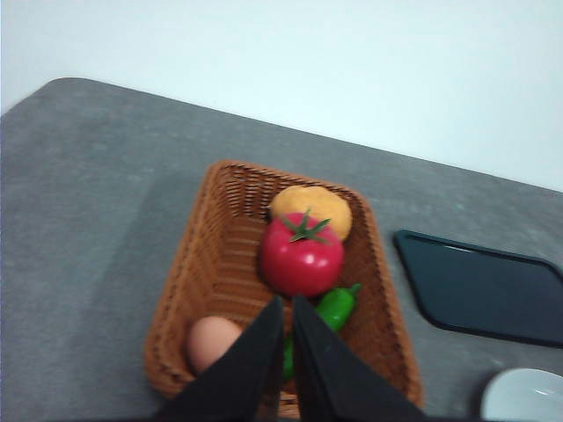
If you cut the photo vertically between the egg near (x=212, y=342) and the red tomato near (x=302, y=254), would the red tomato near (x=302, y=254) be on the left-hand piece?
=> no
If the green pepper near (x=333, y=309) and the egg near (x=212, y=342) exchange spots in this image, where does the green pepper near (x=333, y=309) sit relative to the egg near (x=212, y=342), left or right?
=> left
